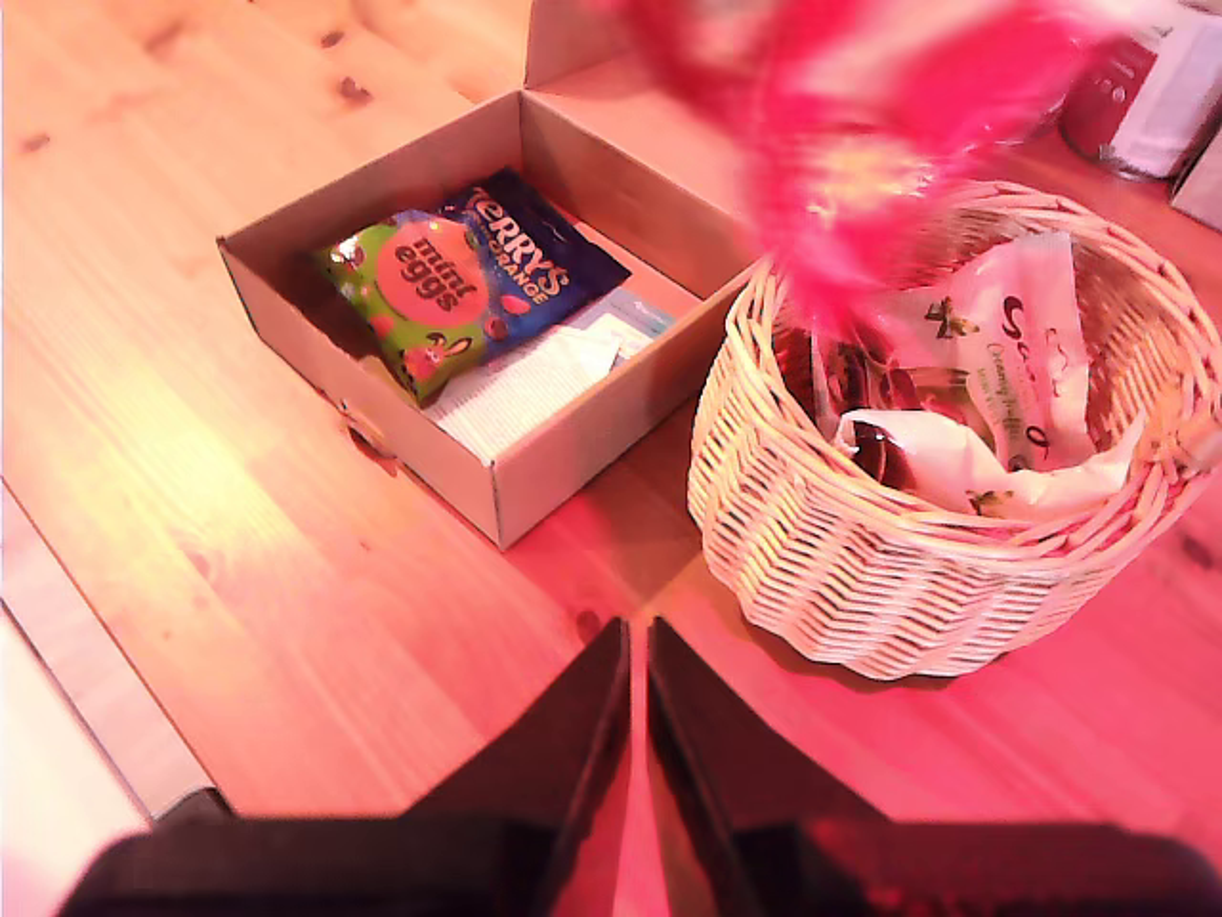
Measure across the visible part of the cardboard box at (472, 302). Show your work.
Real size: about 26.3 cm
Edge pixels: (341, 412), (694, 119)
Apparent size = sqrt((694 - 341)^2 + (412 - 119)^2) = 459 px
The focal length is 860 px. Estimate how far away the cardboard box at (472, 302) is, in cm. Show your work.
Depth = focal length * real size / apparent size = 860 * 26.3 / 459 = 49.3 cm
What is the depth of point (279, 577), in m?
0.388
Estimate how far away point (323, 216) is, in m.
0.456
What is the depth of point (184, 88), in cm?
60.4
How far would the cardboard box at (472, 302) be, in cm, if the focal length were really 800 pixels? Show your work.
Depth = focal length * real size / apparent size = 800 * 26.3 / 459 = 45.8 cm
